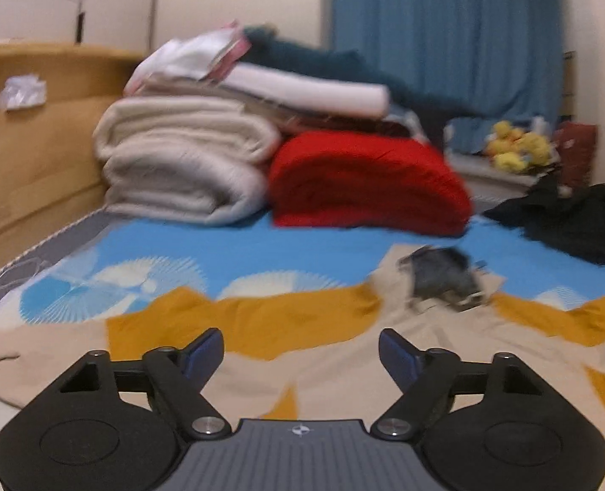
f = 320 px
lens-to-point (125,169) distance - 33.4 in
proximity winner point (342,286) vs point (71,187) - point (342,286)
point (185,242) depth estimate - 29.5 in
